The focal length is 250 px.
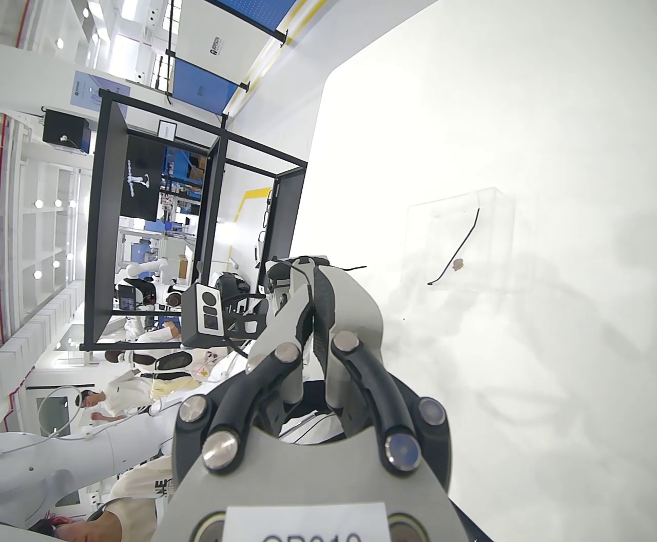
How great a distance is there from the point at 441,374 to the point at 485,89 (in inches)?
13.30

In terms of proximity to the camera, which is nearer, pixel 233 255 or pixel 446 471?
pixel 446 471

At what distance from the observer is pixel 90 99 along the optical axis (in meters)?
2.527

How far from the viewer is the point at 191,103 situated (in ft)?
10.061

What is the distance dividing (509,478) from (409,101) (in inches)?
18.78

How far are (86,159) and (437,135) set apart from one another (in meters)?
4.525

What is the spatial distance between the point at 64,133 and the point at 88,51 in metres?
1.781

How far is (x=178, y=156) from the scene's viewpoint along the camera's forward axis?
116.71 inches

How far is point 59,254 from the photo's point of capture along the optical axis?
3.553 meters

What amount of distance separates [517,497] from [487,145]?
35.1 cm

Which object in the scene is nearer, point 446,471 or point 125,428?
point 446,471

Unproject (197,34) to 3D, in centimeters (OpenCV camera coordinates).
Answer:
(-115.2, -213.6, 215.3)

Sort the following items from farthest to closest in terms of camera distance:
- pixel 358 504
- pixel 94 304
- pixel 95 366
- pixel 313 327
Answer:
pixel 95 366 > pixel 94 304 > pixel 313 327 > pixel 358 504

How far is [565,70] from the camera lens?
20.4 centimetres

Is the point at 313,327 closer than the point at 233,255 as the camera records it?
Yes

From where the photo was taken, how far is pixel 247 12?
6.390ft

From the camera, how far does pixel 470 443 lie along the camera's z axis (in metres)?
0.240

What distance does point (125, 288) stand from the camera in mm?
1822

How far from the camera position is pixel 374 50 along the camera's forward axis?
44.9cm

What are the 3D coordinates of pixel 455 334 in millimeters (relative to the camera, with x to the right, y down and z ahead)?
(150, 81, 270)

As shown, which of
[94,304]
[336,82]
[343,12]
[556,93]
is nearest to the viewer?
[556,93]

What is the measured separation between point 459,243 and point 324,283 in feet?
0.763

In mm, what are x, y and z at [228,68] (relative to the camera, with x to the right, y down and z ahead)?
(-1004, -2109, 2574)
